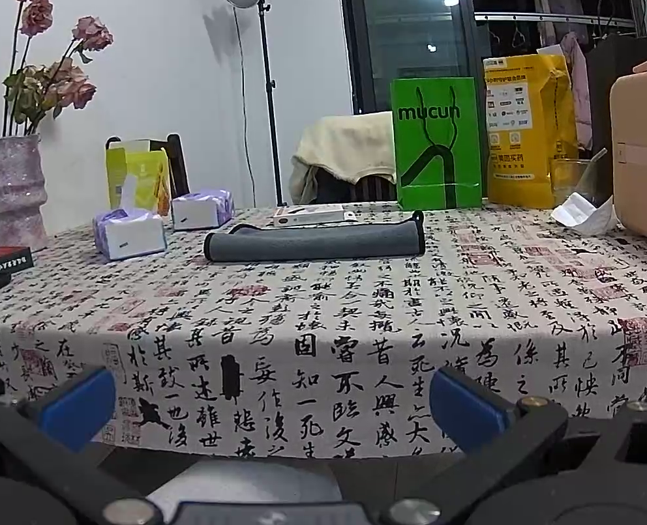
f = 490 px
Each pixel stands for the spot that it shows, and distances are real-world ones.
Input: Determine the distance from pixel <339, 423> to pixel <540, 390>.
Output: 17.2 centimetres
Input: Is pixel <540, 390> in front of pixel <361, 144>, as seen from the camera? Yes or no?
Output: yes
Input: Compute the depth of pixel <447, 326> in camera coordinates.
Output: 38.3 centimetres
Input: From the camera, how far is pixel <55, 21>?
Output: 101.9 centimetres
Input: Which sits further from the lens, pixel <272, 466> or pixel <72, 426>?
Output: pixel <272, 466>
